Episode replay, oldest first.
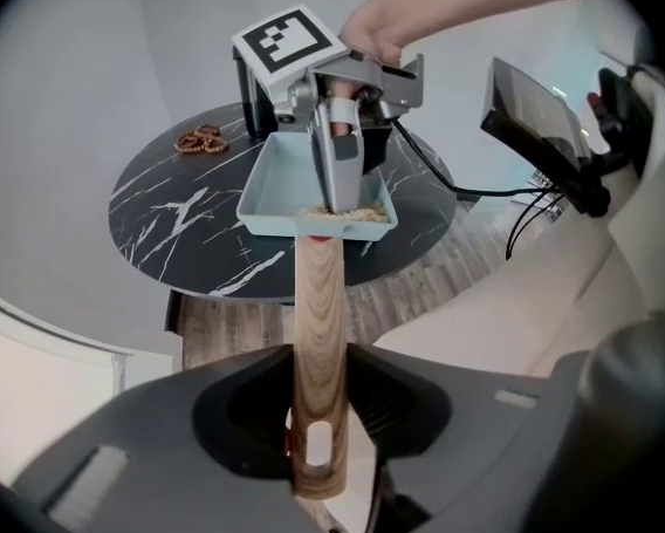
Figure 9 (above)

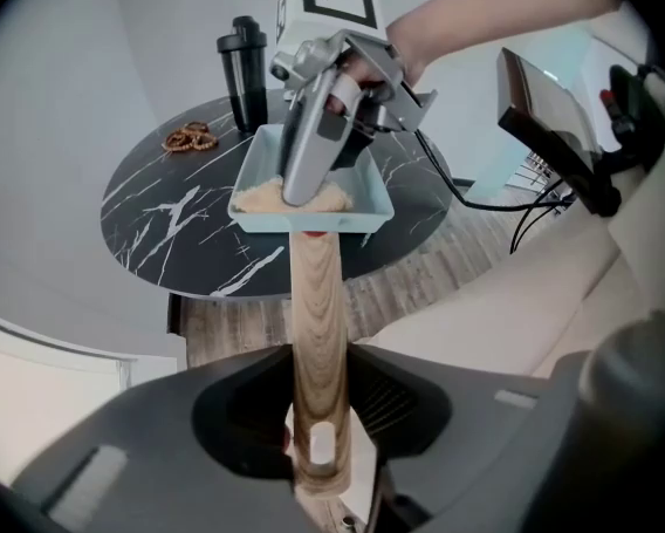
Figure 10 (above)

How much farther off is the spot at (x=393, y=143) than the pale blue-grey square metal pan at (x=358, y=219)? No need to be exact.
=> 0.15 metres
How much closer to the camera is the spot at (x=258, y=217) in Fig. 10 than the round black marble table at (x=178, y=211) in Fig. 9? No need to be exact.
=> 0.04 metres
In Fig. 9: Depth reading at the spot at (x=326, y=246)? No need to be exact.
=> 0.13 metres
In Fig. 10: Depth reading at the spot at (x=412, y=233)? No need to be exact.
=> 0.21 metres
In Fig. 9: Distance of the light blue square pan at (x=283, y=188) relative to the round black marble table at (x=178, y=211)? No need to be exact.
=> 0.15 metres
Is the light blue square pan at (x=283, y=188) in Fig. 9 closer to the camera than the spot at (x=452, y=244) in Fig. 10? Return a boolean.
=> true
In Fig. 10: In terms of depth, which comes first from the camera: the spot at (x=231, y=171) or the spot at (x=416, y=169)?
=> the spot at (x=231, y=171)
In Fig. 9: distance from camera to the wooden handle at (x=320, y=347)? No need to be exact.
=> 0.10 metres
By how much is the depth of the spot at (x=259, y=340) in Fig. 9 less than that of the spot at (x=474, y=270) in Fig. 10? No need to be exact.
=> 0.35 metres
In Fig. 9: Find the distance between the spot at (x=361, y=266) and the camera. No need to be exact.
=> 0.18 metres
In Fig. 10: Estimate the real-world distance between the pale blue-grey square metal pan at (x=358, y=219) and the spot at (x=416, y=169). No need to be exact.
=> 0.21 metres
